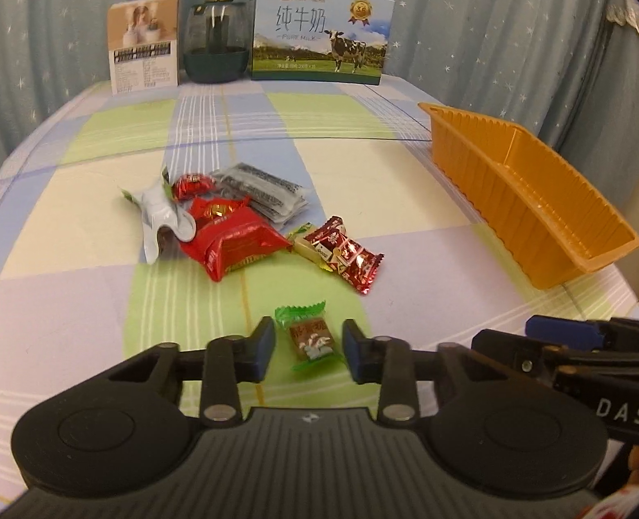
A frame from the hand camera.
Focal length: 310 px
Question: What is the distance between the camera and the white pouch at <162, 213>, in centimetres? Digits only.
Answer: 19.6

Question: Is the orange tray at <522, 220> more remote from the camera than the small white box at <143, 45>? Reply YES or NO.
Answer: NO

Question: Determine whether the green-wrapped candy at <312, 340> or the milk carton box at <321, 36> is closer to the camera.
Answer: green-wrapped candy

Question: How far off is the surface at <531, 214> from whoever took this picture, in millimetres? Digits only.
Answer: 204

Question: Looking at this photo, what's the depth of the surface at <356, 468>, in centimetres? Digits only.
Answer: 4.6

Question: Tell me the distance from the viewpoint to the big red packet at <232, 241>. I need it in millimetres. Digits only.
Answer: 181

